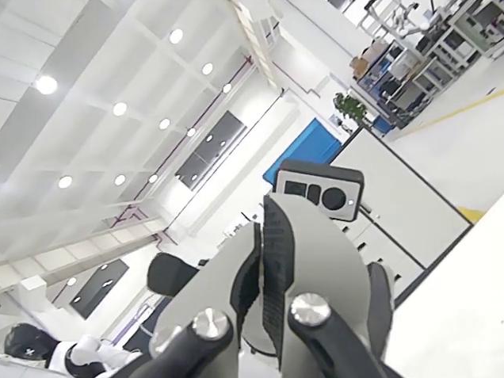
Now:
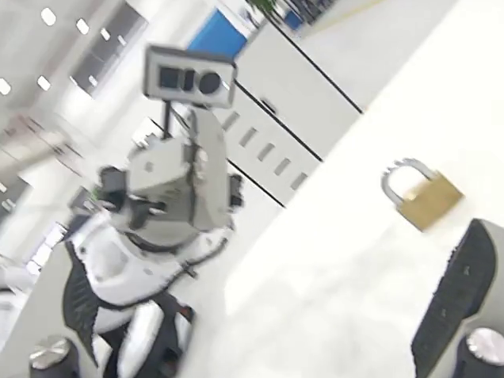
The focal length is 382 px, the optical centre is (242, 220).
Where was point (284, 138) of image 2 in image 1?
[378, 237]
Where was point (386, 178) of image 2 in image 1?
out of view
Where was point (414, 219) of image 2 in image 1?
out of view
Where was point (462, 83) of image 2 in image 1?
out of view
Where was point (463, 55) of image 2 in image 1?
out of view
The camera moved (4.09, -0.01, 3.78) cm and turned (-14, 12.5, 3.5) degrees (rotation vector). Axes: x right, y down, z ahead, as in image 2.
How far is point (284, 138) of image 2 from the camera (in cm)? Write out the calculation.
In image 1: (378, 237)
Lens distortion: small
Corrected for the turn = (378, 237) rotated by (14, -12.5, -3.5) degrees = (289, 138)
Parallax in x = 289 - 284 = 5 px, too small to triangulate
Depth: about 226.0 cm
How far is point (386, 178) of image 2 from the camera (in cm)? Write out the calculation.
In image 1: out of view, so can't triangulate
Depth: about 31.1 cm
